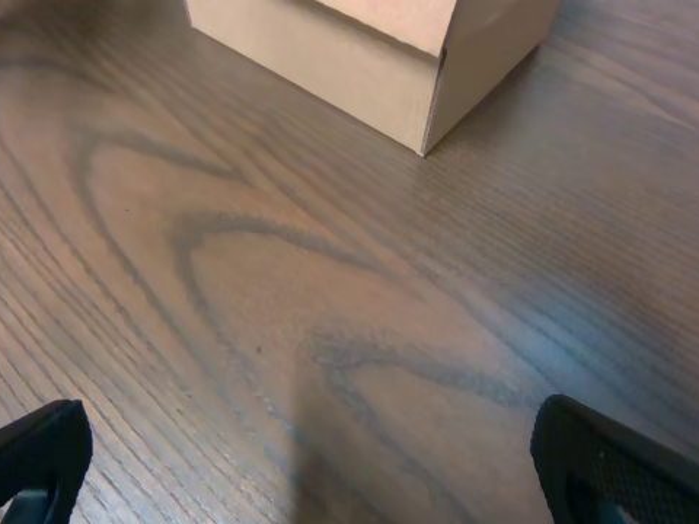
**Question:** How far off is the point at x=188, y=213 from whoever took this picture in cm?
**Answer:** ~23.4 cm.

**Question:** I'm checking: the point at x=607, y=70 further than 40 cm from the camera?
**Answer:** No.

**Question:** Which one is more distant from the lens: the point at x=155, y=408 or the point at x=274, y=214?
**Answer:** The point at x=274, y=214.

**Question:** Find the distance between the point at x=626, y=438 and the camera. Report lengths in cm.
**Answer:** ~7.8 cm.

